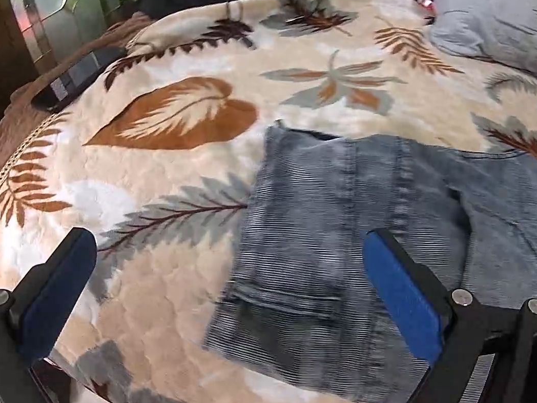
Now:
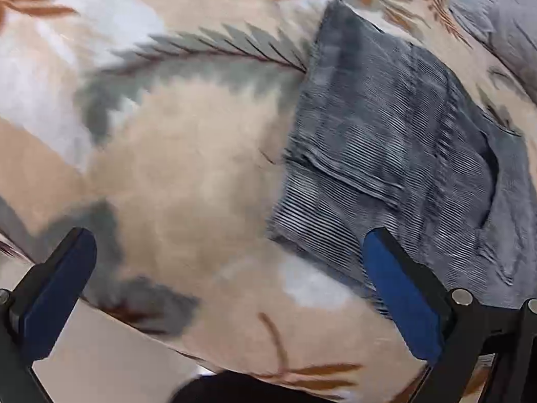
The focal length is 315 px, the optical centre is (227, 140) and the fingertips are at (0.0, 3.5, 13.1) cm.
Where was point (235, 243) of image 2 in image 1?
[205, 361]
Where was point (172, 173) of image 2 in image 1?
[152, 317]
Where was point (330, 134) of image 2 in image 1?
[262, 268]
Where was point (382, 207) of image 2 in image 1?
[314, 321]
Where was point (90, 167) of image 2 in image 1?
[98, 320]
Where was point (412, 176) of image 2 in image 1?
[351, 282]
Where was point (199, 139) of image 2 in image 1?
[168, 290]
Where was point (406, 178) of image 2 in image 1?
[344, 286]
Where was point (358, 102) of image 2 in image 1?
[289, 231]
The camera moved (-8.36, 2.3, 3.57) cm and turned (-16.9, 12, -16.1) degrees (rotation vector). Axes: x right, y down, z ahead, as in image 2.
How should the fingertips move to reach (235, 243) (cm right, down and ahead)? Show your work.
Match in image 1: (205, 361)
Lens distortion: too large to triangulate
Estimated depth ≈ 14.7 cm
Right of the camera ≈ 0.4 cm
Down from the camera ≈ 5.0 cm
From the fingertips = (right, down, depth) - fingertips = (0.4, 5.0, 14.7) - (0.0, 3.5, 13.1) = (0.4, 1.5, 1.6) cm
Between the fingers? no
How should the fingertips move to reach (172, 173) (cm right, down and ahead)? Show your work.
Match in image 1: (152, 317)
Lens distortion: too large to triangulate
Estimated depth ≈ 15.0 cm
Right of the camera = (x - centre x) · depth / focal length = (172 - 227) · 15.0 / 315 = -2.6 cm
Down from the camera = (y - centre y) · depth / focal length = (173 - 140) · 15.0 / 315 = 1.6 cm
From the fingertips = (right, down, depth) - fingertips = (-2.6, 1.6, 15.0) - (0.0, 3.5, 13.1) = (-2.6, -1.9, 1.9) cm
Between the fingers? no
